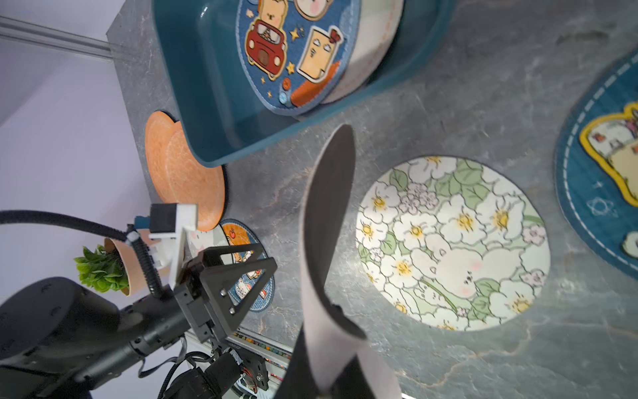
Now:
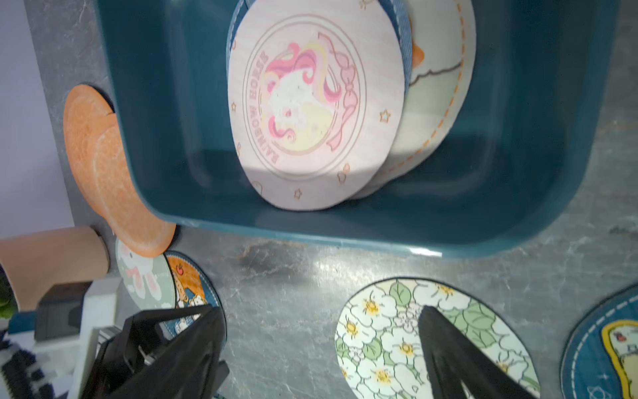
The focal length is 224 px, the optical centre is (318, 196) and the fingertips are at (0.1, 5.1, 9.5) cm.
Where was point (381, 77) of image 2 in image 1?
out of view
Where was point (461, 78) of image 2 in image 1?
out of view
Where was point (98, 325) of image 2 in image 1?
[186, 227]
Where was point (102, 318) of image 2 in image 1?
[188, 220]
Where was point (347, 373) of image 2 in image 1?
[373, 276]
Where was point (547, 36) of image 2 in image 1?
out of view
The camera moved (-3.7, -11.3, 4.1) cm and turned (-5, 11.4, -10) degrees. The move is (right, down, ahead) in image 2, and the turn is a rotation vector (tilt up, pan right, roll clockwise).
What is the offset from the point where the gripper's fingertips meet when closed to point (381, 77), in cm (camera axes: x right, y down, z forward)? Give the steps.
In image 1: out of view, so can't triangulate
Depth by eye: about 16.3 cm
Right of the camera: about 4.6 cm
Down from the camera: about -8.0 cm
From the fingertips = (right, down, depth) - fingertips = (4.6, -8.0, 16.3) - (0.1, 5.1, 9.5) = (4.5, -13.1, 6.8) cm
Between the fingers? no
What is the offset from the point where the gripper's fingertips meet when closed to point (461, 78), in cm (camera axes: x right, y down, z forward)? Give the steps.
In image 1: out of view, so can't triangulate
Depth by eye: about 15.7 cm
Right of the camera: about 10.0 cm
Down from the camera: about -7.7 cm
From the fingertips = (right, down, depth) - fingertips = (10.0, -7.7, 15.7) - (0.1, 5.1, 9.5) = (9.9, -12.8, 6.2) cm
Between the fingers? no
